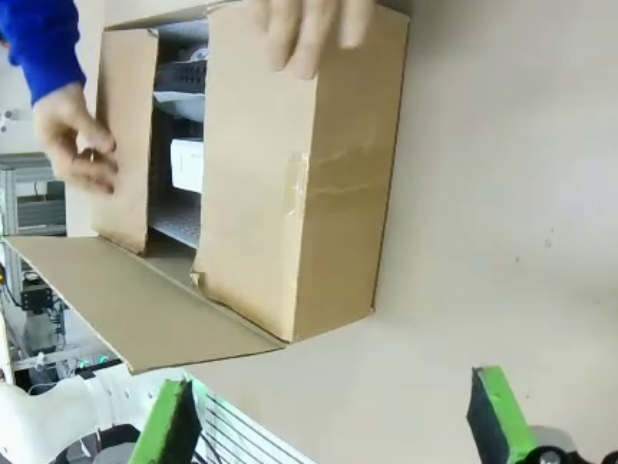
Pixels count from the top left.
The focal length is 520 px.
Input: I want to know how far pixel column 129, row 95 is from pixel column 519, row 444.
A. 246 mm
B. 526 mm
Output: B
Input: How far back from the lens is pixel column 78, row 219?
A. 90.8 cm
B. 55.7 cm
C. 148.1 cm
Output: A
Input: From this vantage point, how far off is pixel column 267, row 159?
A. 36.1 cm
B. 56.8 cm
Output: A
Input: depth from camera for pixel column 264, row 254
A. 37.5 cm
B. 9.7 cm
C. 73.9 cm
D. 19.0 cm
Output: A
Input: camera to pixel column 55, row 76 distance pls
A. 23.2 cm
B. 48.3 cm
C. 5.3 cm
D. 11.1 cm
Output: B
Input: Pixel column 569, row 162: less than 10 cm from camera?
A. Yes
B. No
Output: B
